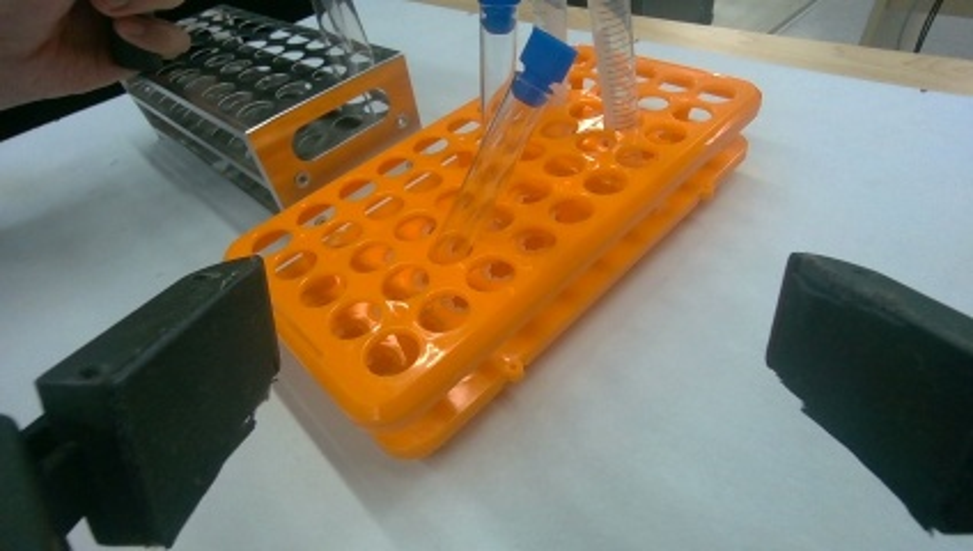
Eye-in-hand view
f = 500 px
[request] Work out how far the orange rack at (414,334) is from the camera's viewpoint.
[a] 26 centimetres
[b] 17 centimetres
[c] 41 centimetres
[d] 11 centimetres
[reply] b
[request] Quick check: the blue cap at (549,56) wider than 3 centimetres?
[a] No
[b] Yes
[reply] a
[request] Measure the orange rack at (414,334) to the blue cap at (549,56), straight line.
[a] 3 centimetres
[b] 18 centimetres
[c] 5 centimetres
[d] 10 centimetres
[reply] d
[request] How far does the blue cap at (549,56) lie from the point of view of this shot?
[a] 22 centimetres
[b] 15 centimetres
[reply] b
